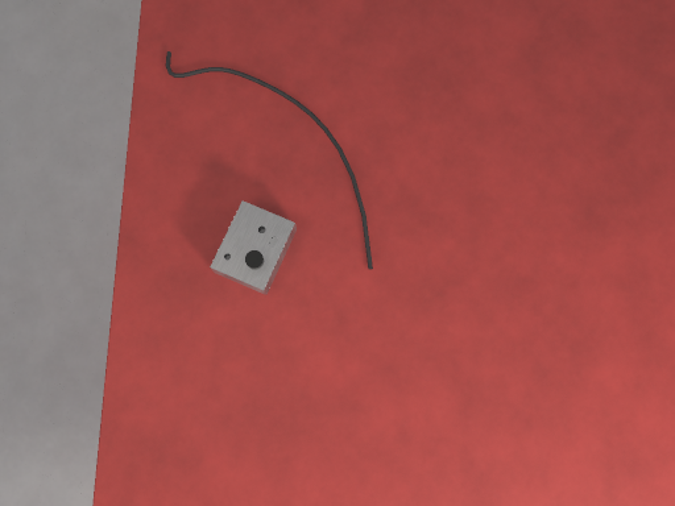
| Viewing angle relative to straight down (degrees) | 13 |
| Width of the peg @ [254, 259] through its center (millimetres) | 22 |
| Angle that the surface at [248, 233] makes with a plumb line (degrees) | 90 |
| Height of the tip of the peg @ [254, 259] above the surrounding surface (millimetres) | 8 |
